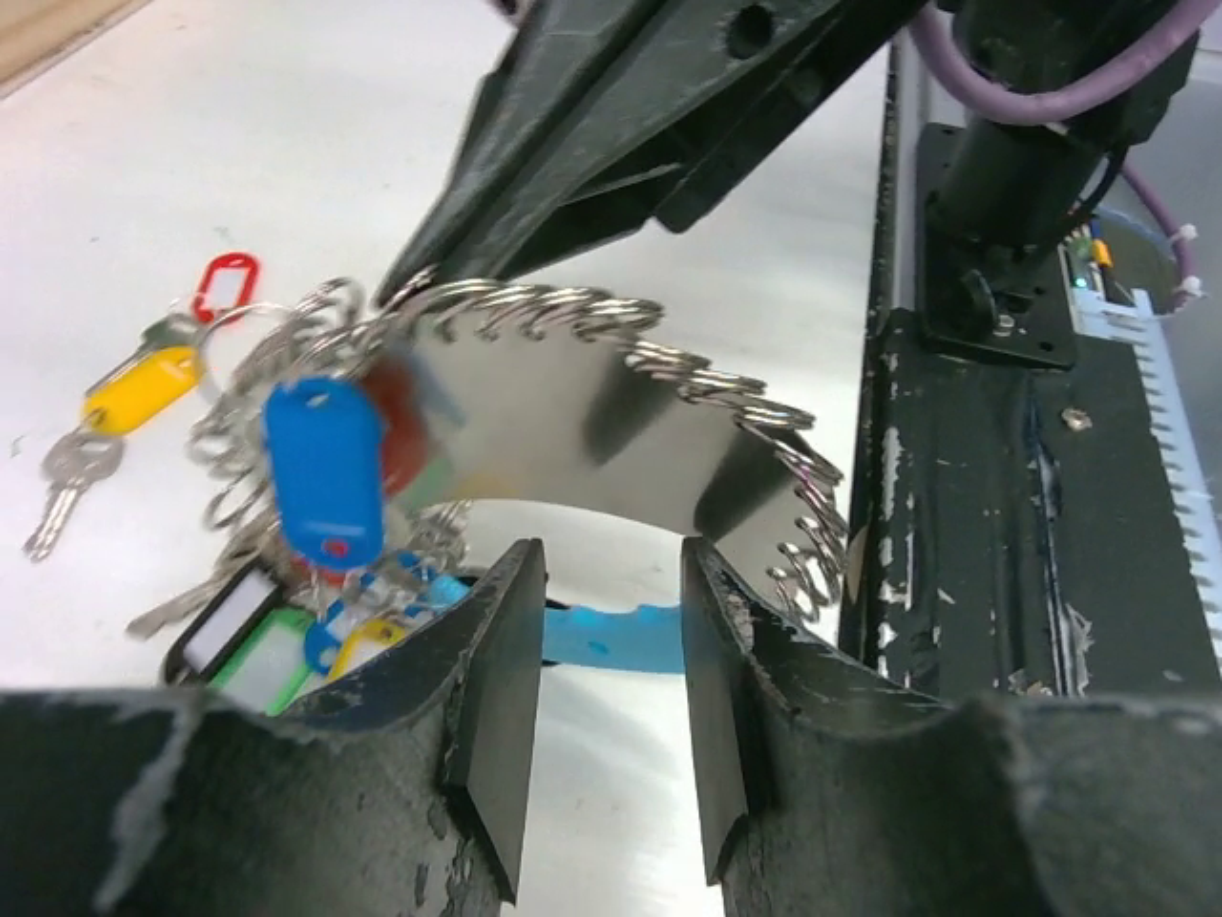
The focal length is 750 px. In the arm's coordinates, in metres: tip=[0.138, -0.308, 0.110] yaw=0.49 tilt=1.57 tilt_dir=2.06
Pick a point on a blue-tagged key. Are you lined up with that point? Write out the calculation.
Blue-tagged key: at (319, 421)
Spot straight below the gripper: (602, 728)
Error right in the image ≈ -0.053 m
Error up in the image ≈ 0.011 m
Image right, in the arm's axes = (cos(yaw), sin(yaw)) = (cos(0.49), sin(0.49)) = (0.882, 0.471)
Image up, in the arm's axes = (-sin(yaw), cos(yaw)) = (-0.471, 0.882)
Move = error right × image right + error up × image up = -0.053 × (0.882, 0.471) + 0.011 × (-0.471, 0.882) = (-0.052, -0.015) m
Target = tip + move = (0.138, -0.308) + (-0.052, -0.015) = (0.086, -0.323) m
Distance to move = √((-0.052)² + (-0.015)²) = 0.054 m
Lined up (within 0.02 m)? 0.054 ≥ 0.02, so no
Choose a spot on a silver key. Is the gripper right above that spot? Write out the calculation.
Silver key: at (86, 457)
Spot straight below the gripper: (602, 728)
Error right in the image ≈ -0.192 m
Error up in the image ≈ 0.095 m
Image right, in the arm's axes = (cos(yaw), sin(yaw)) = (cos(0.49), sin(0.49)) = (0.882, 0.471)
Image up, in the arm's axes = (-sin(yaw), cos(yaw)) = (-0.471, 0.882)
Move = error right × image right + error up × image up = -0.192 × (0.882, 0.471) + 0.095 × (-0.471, 0.882) = (-0.214, -0.007) m
Target = tip + move = (0.138, -0.308) + (-0.214, -0.007) = (-0.076, -0.315) m
Distance to move = √((-0.214)² + (-0.007)²) = 0.214 m
Lined up (within 0.02 m)? 0.214 ≥ 0.02, so no
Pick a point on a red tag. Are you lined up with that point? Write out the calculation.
Red tag: at (214, 300)
Spot straight below the gripper: (602, 728)
Error right in the image ≈ -0.173 m
Error up in the image ≈ 0.185 m
Image right, in the arm's axes = (cos(yaw), sin(yaw)) = (cos(0.49), sin(0.49)) = (0.882, 0.471)
Image up, in the arm's axes = (-sin(yaw), cos(yaw)) = (-0.471, 0.882)
Move = error right × image right + error up × image up = -0.173 × (0.882, 0.471) + 0.185 × (-0.471, 0.882) = (-0.240, 0.082) m
Target = tip + move = (0.138, -0.308) + (-0.240, 0.082) = (-0.102, -0.226) m
Distance to move = √((-0.240)² + 0.082²) = 0.254 m
Lined up (within 0.02 m)? 0.254 ≥ 0.02, so no
